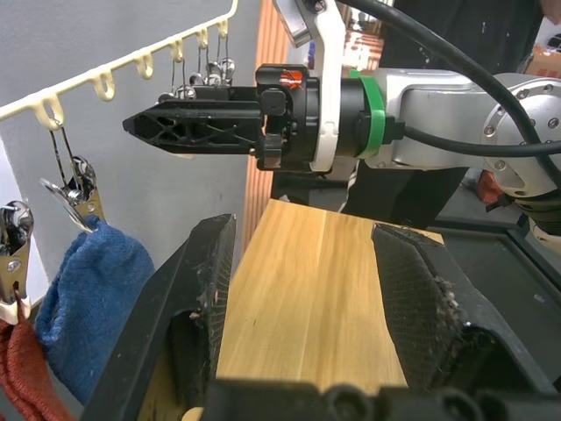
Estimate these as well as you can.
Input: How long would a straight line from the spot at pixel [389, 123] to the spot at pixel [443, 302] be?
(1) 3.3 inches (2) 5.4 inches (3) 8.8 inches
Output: (2) 5.4 inches
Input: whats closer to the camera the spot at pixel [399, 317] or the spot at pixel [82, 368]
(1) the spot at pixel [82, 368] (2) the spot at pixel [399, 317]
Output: (2) the spot at pixel [399, 317]
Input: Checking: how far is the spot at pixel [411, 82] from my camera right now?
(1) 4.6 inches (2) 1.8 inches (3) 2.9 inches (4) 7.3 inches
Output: (4) 7.3 inches
